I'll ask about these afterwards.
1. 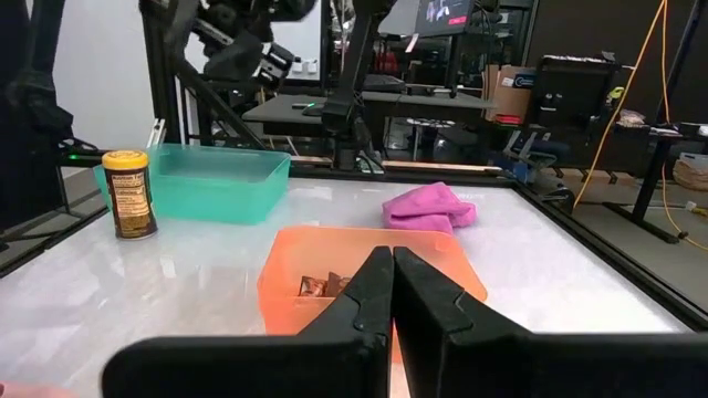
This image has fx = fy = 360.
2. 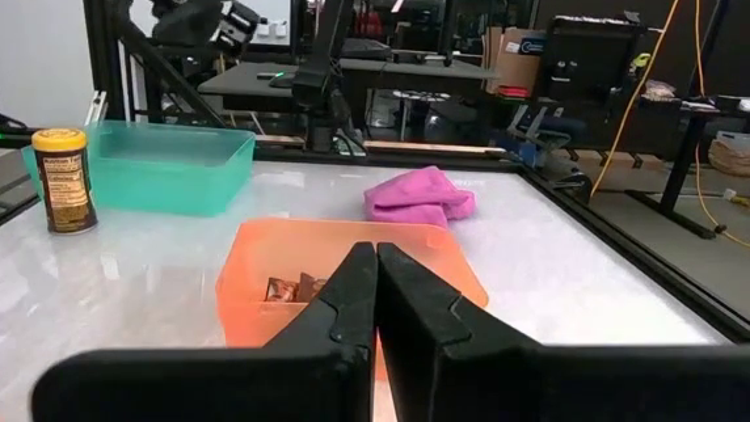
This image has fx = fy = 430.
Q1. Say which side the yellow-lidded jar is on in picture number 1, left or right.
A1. left

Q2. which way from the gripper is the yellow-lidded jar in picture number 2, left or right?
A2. left

